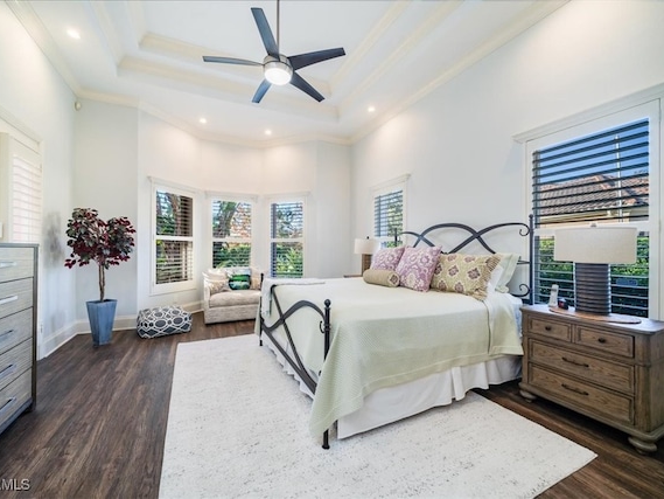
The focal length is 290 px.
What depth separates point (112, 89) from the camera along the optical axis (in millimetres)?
3938

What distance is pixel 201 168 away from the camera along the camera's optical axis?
5465mm

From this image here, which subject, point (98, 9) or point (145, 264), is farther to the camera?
point (145, 264)

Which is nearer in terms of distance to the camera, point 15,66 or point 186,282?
point 15,66

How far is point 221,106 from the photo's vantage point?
447 cm

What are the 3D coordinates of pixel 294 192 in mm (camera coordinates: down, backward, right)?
(-1146, -5756, -758)

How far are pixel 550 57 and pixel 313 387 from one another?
11.5 ft

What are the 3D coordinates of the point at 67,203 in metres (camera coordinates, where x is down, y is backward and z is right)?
(-0.61, -3.74, -3.55)

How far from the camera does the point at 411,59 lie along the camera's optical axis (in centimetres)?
346

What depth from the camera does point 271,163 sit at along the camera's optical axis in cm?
595

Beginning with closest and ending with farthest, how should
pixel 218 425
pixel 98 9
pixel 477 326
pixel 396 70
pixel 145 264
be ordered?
1. pixel 218 425
2. pixel 477 326
3. pixel 98 9
4. pixel 396 70
5. pixel 145 264

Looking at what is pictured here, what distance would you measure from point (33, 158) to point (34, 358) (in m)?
2.19

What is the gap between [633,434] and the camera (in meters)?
1.77

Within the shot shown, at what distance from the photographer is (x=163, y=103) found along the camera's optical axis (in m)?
4.34

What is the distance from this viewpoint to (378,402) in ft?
6.24

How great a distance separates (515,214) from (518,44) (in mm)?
1690

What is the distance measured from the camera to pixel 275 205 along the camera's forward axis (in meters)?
5.99

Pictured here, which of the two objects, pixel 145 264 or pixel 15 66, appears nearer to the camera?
pixel 15 66

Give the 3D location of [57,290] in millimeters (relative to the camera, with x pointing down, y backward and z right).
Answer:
(506, -3465, -3402)

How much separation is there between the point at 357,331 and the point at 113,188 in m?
4.30

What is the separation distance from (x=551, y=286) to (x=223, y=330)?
4036 mm

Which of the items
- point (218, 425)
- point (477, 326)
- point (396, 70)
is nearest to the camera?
point (218, 425)

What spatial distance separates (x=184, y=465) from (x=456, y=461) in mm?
1524
